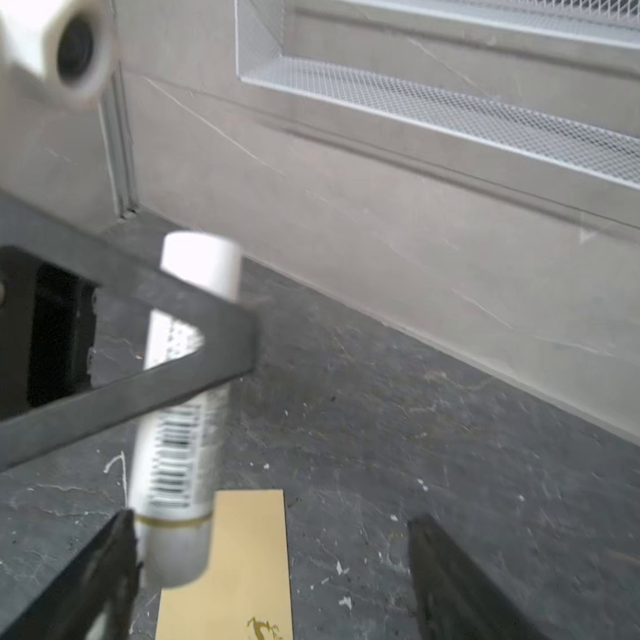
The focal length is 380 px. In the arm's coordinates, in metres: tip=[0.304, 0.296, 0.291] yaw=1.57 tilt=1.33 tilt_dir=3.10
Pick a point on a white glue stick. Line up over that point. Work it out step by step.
White glue stick: at (179, 434)
Spot straight below the gripper: below the picture
Error right in the picture ≈ -0.025 m
Error up in the picture ≈ 0.017 m
Picture right, in the arm's axes = (cos(yaw), sin(yaw)) = (cos(1.57), sin(1.57)) = (0.001, 1.000)
Picture up, in the arm's axes = (-sin(yaw), cos(yaw)) = (-1.000, 0.001)
Move = error right · picture right + error up · picture up = -0.025 · (0.001, 1.000) + 0.017 · (-1.000, 0.001) = (-0.017, -0.025) m
New position = tip + move = (0.304, 0.296) + (-0.017, -0.025) = (0.287, 0.271) m
Length of the move = √((-0.017)² + (-0.025)²) = 0.030 m
Lined up already (within 0.02 m)? 0.030 ≥ 0.02, so no
